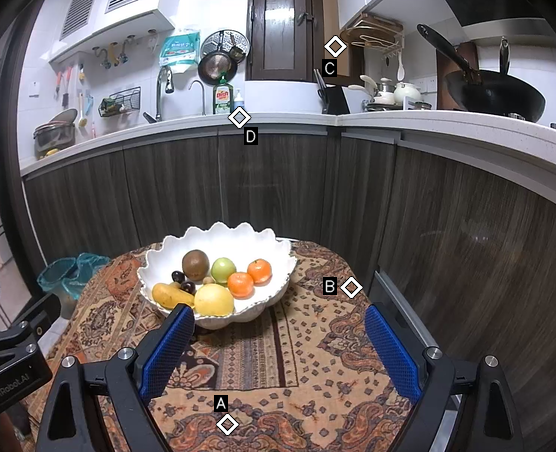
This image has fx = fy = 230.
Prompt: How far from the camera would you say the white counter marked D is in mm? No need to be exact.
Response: 725

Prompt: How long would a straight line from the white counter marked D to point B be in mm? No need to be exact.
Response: 642

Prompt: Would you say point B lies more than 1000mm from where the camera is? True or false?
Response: False.

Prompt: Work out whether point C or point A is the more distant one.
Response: point C

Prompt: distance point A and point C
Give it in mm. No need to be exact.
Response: 1767

